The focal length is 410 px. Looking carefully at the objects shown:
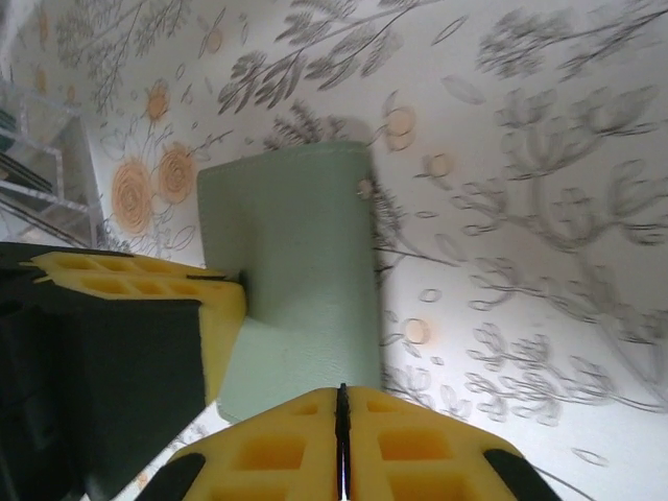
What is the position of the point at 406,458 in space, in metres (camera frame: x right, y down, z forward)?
(0.012, 0.037, 0.072)

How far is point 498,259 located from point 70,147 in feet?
0.819

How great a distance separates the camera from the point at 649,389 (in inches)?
4.04

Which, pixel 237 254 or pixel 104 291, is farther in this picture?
pixel 237 254

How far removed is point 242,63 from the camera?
0.169 metres

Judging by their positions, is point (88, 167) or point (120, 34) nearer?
point (120, 34)

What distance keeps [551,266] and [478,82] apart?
0.057 m

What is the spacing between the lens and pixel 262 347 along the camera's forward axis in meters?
0.155

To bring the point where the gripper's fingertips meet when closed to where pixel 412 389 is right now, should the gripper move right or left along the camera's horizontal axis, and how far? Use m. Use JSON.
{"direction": "right", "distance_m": 0.025}

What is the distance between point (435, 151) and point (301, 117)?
56 millimetres

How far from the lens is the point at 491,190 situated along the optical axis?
119 mm

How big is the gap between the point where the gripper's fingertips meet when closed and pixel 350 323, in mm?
45

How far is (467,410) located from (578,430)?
0.102 ft

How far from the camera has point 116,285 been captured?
4.35 inches

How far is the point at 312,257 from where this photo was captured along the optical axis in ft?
0.458

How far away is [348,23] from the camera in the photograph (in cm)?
14.0

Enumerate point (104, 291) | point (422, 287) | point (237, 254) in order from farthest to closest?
point (237, 254) → point (422, 287) → point (104, 291)

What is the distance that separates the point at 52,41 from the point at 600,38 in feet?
0.992

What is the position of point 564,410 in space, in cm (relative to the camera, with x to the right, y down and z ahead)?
(6.4, 4.5, 11.4)

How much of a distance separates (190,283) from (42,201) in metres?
0.152

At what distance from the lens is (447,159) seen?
126mm

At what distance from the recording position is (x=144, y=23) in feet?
0.666

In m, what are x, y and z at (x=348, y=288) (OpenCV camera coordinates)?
(0.004, 0.013, 0.137)

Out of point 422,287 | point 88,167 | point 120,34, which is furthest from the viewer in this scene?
point 88,167

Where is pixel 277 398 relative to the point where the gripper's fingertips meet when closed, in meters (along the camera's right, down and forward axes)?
(-0.024, 0.021, 0.062)

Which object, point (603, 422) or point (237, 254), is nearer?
point (603, 422)

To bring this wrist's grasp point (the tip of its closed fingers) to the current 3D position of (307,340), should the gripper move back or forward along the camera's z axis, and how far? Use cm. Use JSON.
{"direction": "forward", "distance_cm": 5.0}
